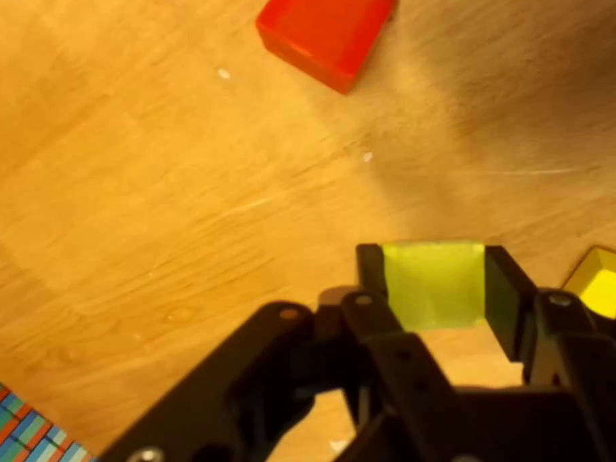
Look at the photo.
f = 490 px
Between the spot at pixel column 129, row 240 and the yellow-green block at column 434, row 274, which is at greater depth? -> the spot at pixel column 129, row 240
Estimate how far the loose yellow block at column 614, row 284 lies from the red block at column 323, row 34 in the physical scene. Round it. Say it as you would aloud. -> seventeen centimetres
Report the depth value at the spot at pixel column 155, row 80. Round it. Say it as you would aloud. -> twenty-four centimetres
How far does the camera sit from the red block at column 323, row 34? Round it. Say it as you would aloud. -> eighteen centimetres
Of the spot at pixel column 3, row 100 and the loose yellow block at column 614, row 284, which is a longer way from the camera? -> the spot at pixel column 3, row 100
